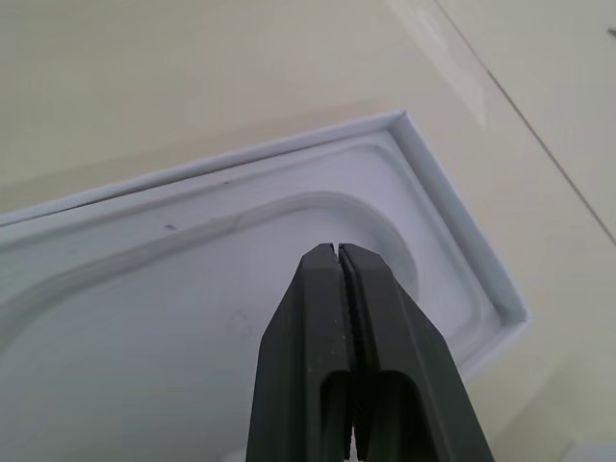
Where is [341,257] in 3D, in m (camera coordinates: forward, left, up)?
(0.086, -0.009, -0.006)

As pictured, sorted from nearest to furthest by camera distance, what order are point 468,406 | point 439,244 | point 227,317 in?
point 468,406 → point 227,317 → point 439,244

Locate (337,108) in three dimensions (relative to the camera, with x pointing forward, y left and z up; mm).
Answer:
(162, -15, 52)

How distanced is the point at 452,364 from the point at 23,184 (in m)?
0.116

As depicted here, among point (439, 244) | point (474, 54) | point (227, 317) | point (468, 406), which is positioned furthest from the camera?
point (474, 54)

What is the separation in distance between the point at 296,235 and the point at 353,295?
2.07 inches

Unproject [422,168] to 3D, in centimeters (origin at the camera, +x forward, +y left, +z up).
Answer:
(15.1, -4.7, 2.5)

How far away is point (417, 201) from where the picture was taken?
0.475 ft

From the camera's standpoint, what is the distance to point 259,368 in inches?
2.58

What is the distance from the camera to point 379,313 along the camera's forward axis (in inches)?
2.58

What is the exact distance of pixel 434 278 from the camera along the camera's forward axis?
0.138 metres

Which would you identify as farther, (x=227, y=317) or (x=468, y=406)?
(x=227, y=317)

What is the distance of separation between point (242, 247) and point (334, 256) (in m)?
0.037

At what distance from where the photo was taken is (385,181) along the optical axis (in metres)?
0.144

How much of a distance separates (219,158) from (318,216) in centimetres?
3.7

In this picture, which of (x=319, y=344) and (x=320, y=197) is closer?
(x=319, y=344)

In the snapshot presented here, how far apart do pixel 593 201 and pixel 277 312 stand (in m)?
0.236

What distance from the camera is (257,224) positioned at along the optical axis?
11.7cm

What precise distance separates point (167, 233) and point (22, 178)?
0.043 meters

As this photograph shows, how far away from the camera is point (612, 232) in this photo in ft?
0.718

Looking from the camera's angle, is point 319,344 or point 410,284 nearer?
point 319,344

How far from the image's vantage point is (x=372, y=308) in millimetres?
66

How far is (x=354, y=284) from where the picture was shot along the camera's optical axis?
2.89 inches
